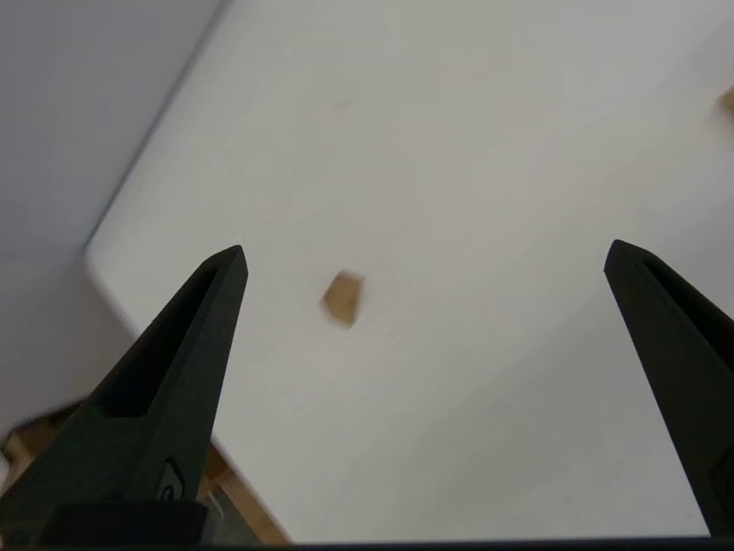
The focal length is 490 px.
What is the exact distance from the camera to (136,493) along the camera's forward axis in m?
0.069

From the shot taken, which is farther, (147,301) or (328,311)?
(147,301)

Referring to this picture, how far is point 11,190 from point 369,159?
330 mm

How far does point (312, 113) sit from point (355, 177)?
70 millimetres

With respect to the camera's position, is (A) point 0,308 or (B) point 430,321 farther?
(A) point 0,308

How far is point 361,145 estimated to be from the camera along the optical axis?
421 mm

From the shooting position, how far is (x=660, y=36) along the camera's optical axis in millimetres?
311

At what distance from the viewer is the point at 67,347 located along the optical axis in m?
0.769

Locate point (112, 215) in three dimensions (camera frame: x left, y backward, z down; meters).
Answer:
(0.289, -0.578, -0.068)

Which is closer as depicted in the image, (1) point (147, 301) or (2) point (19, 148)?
(2) point (19, 148)

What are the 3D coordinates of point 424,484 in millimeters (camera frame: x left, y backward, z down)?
(-53, -447, 192)

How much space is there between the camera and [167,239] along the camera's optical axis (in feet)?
1.784

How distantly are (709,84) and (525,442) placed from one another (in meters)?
0.290

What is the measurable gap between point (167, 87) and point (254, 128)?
0.105 meters

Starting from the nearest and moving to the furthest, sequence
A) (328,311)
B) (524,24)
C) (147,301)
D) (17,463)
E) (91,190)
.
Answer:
(524,24) → (328,311) → (91,190) → (147,301) → (17,463)

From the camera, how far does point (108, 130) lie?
0.489 m

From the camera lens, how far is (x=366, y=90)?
0.411 meters

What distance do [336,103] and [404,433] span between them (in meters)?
0.298

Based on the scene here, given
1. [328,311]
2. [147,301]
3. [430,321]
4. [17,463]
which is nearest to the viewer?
[430,321]

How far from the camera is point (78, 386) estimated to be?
2.990 feet

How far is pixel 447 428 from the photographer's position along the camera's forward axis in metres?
0.427

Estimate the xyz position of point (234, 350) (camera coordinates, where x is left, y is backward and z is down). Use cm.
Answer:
(13.8, -52.4, 7.9)

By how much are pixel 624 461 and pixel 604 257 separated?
0.520 feet
